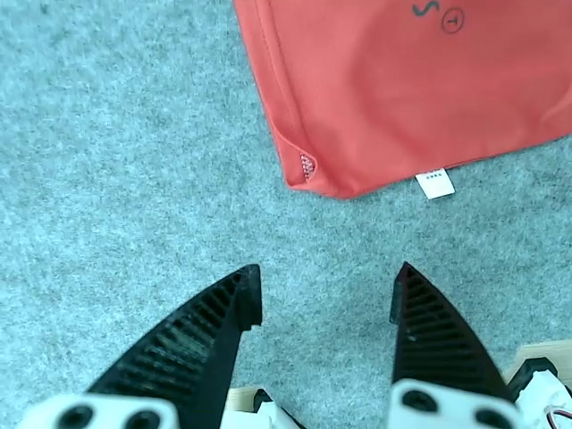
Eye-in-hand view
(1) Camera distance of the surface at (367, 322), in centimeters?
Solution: 24.5 centimeters.
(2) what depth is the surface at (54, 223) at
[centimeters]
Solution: The depth is 22.5 centimeters.
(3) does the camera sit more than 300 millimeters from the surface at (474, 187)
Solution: No
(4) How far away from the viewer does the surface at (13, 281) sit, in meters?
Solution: Its depth is about 0.234 meters.
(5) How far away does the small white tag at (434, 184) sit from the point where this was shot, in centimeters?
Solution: Estimated at 22.0 centimeters.
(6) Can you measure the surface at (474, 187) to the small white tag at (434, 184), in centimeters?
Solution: About 2.3 centimeters.
